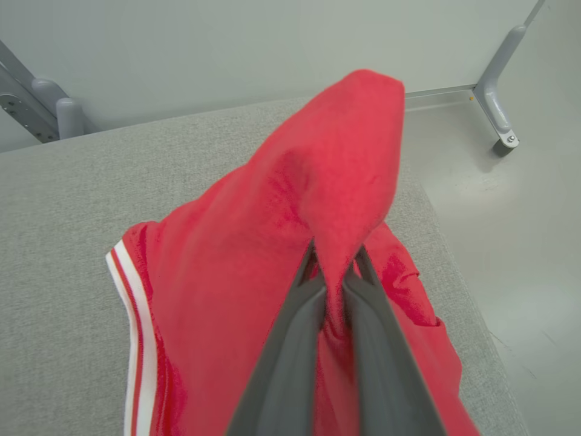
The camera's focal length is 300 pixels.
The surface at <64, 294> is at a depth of 24 centimeters.
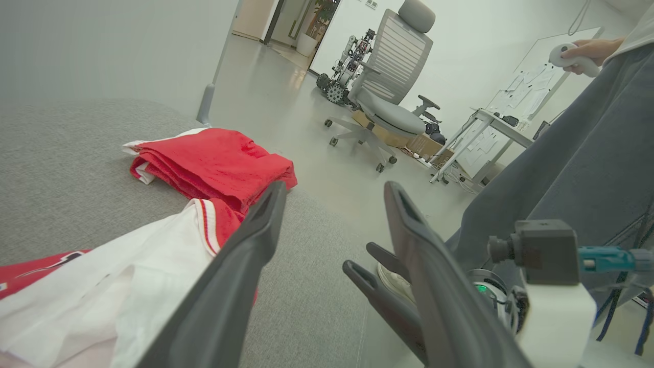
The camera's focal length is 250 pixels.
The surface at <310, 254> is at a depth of 30 centimeters.
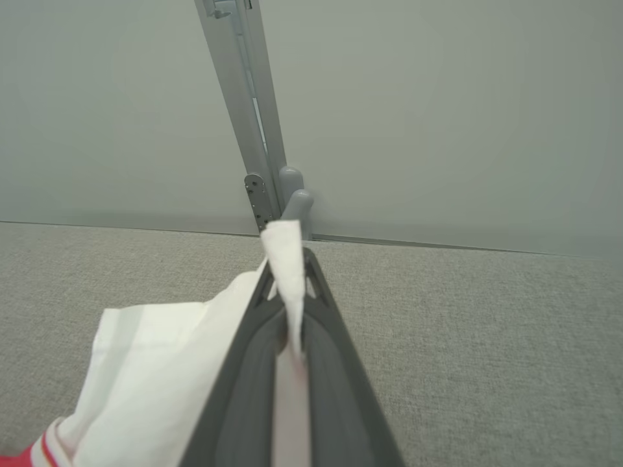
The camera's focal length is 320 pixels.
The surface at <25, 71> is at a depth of 40 centimeters.
